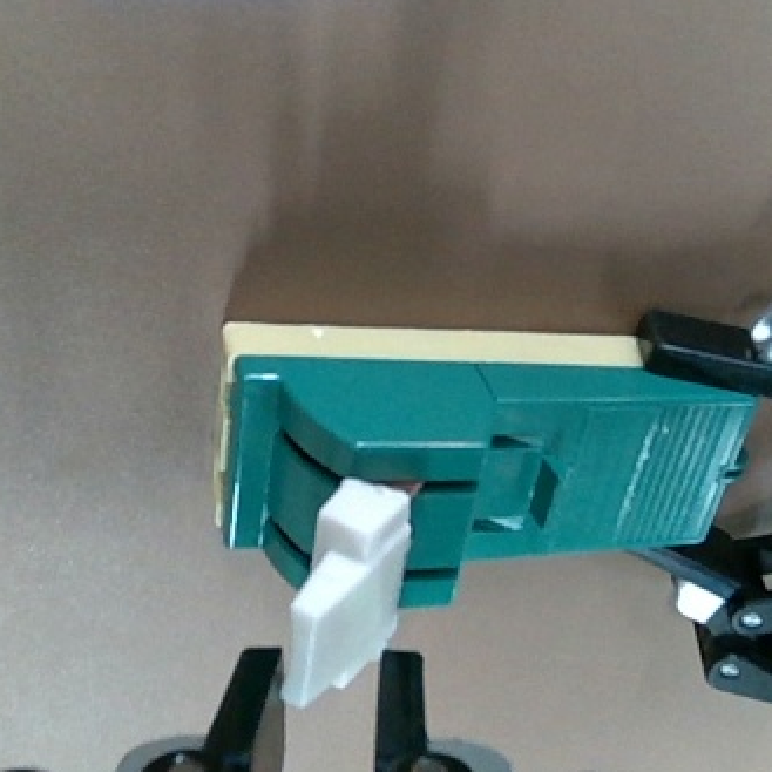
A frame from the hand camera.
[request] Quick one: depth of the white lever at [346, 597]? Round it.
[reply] The depth is 0.15 m.
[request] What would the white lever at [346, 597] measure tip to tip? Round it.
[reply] 0.04 m or so.
